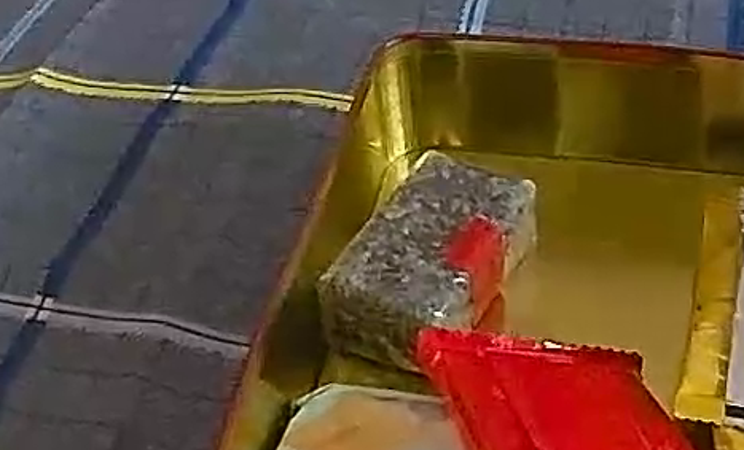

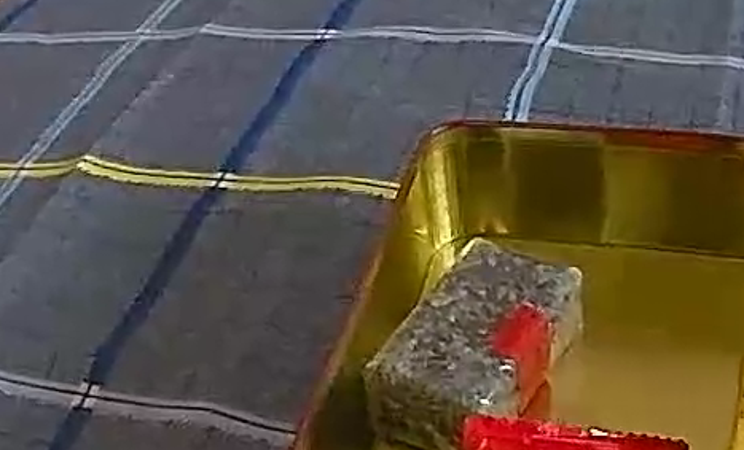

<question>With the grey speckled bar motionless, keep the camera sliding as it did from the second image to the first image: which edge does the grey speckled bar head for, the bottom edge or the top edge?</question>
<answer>the top edge</answer>
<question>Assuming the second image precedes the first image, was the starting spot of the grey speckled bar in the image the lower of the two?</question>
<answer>yes</answer>
